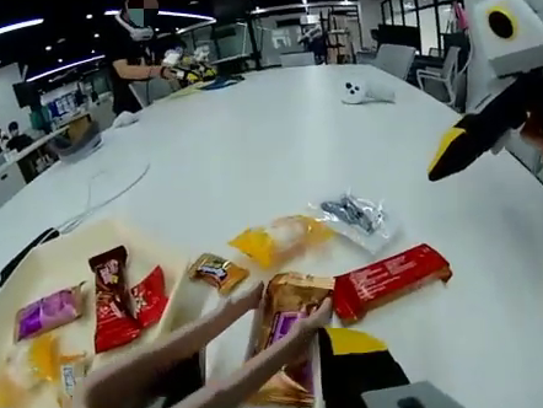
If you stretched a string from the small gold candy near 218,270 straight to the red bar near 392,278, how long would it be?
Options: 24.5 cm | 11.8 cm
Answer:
11.8 cm
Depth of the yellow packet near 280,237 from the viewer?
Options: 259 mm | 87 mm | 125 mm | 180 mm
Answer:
180 mm
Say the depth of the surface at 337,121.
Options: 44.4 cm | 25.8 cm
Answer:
44.4 cm
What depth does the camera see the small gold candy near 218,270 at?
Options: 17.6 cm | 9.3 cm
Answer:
17.6 cm
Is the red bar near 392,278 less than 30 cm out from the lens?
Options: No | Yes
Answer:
Yes
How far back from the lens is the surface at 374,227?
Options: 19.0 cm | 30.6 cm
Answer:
19.0 cm
